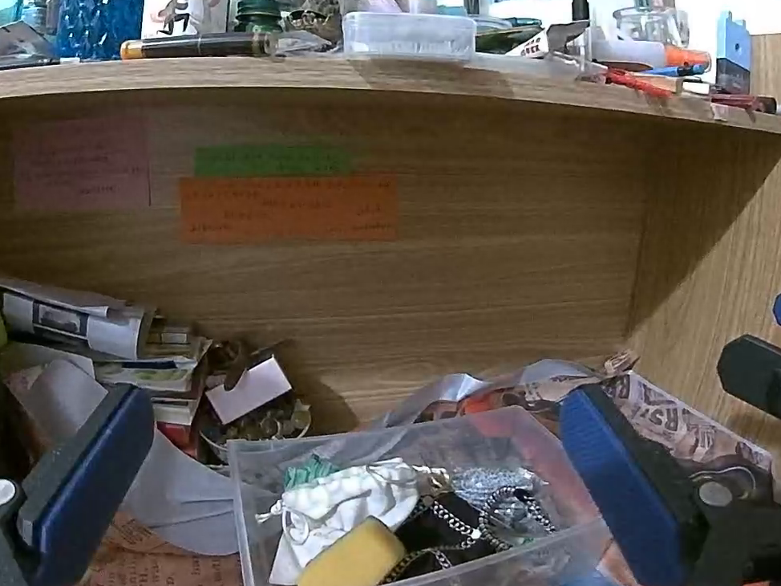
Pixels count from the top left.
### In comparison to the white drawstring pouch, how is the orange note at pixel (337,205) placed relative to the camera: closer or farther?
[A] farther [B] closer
[A]

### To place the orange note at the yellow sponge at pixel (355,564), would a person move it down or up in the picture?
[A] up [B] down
[B]

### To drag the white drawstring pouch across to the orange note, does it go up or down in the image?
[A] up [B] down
[A]

